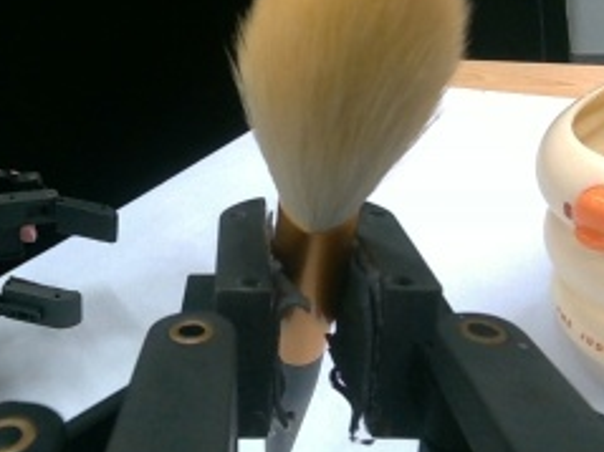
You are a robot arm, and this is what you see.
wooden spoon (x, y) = not in this picture
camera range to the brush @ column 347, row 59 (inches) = 2.7
